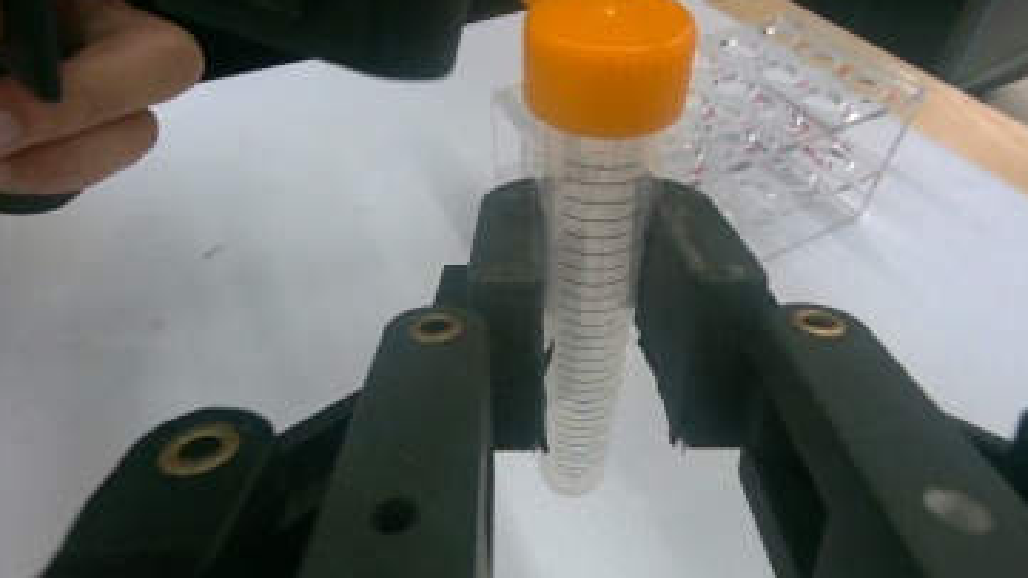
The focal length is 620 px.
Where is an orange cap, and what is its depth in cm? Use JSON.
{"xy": [610, 35], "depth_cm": 6.6}
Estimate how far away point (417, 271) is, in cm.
26.7
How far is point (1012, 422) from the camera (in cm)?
22.1
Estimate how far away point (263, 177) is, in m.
0.309
